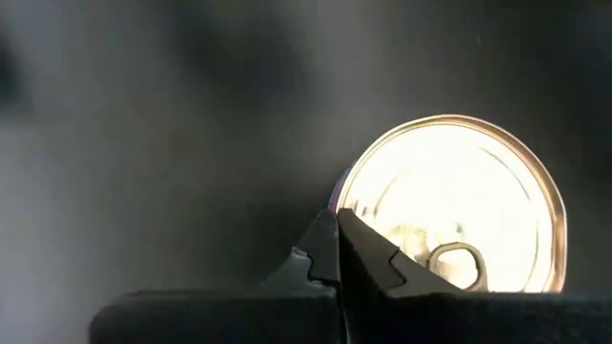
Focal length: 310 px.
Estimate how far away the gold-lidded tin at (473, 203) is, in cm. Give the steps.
Real span ≈ 8.9 cm
Endpoints: (375, 141), (566, 263)
Span in the image = √((566 − 375)² + (263 − 141)²) = 227 px
Distance = focal length × real span ÷ span in the image = 310 × 8.9 ÷ 227 = 12.2 cm
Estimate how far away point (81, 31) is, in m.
0.156
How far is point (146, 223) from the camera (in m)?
0.147
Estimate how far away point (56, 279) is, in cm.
14.2
